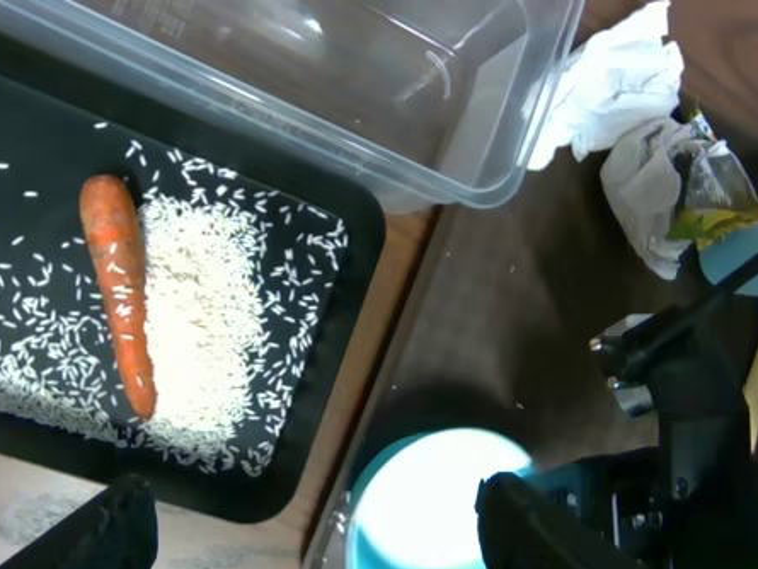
(1) Which direction, right or left, do you sweep the carrot to get it farther from the gripper, as the camera sees it?
Solution: left
(2) Should a centred tool travel towards or away from the right side of the frame to grab the carrot?
Solution: away from
